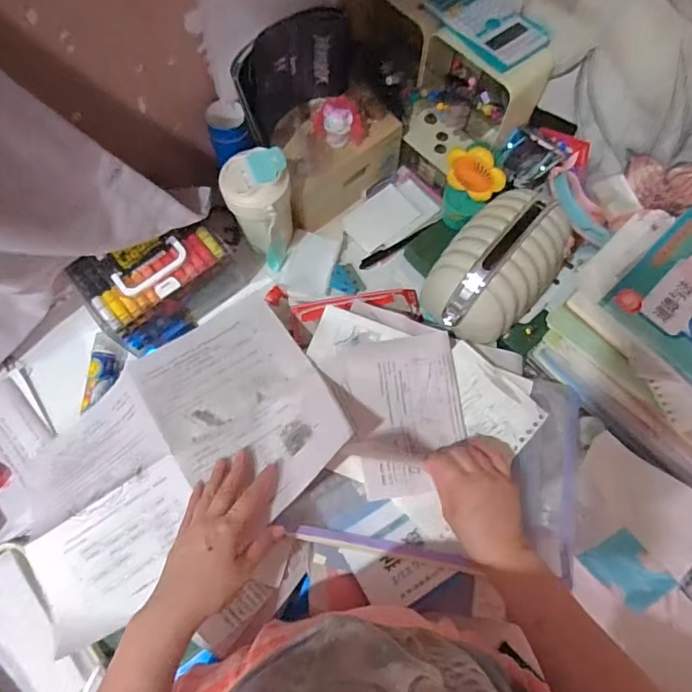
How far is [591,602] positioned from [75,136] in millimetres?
782

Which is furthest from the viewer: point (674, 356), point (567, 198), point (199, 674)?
point (567, 198)

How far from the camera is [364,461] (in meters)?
0.585

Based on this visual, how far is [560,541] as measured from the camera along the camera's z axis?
0.539 meters

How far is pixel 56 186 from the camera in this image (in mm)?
471

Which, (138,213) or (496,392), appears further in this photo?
(496,392)

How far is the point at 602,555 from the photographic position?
538 millimetres

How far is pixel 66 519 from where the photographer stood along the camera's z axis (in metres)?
0.540

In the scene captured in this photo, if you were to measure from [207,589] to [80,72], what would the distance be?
0.536m

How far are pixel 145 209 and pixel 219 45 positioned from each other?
225mm

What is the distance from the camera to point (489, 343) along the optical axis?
65.1 centimetres

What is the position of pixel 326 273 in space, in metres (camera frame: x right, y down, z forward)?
(-0.029, -0.108, 0.724)

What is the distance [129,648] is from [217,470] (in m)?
0.187

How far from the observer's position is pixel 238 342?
62.6 cm

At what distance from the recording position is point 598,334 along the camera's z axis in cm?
56.3

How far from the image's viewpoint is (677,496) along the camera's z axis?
52.0 centimetres

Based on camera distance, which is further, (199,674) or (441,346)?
(441,346)

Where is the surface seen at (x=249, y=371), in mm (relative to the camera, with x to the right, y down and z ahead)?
(-121, 32, 605)

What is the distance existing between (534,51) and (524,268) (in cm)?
26.9

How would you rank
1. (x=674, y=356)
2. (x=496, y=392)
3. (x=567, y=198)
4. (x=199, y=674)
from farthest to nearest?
(x=567, y=198)
(x=496, y=392)
(x=674, y=356)
(x=199, y=674)

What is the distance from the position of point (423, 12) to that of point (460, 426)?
1.755ft

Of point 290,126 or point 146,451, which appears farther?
point 290,126

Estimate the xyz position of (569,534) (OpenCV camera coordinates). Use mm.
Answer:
(251, 212, 537)
